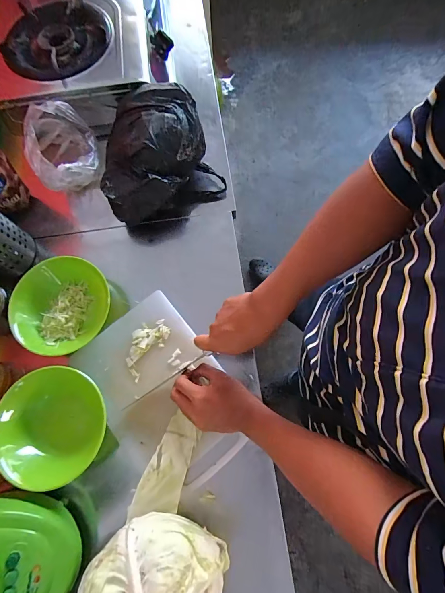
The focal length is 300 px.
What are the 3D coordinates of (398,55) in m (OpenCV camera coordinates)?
(0.981, -1.344, 1.690)

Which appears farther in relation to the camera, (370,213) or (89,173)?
(89,173)

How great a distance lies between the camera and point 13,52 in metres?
0.59

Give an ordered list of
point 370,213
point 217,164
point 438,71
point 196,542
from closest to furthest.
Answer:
1. point 370,213
2. point 196,542
3. point 217,164
4. point 438,71

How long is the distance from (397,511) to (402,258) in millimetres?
236

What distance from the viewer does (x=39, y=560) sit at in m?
0.41

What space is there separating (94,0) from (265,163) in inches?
39.94

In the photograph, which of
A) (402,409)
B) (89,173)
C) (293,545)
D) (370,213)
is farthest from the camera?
(293,545)

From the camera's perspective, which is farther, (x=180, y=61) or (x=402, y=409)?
(x=180, y=61)

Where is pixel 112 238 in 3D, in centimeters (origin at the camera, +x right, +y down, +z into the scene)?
(-21.5, -11.4, 59.6)

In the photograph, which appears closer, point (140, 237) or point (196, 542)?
point (196, 542)

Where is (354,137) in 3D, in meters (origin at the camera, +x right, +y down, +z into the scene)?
(0.661, -0.798, 1.522)

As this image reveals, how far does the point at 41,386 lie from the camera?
0.48 meters

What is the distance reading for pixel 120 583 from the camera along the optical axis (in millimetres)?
363

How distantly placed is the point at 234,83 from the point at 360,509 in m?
1.96

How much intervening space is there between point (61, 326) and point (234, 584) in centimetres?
51.5

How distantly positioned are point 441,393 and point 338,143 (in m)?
1.60

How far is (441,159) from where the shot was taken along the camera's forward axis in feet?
0.89

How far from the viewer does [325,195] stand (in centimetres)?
145.2

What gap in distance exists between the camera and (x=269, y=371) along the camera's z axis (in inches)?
50.48

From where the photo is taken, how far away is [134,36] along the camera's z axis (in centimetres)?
61.9

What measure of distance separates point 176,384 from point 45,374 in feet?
0.69

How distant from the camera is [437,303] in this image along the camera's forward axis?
0.758ft
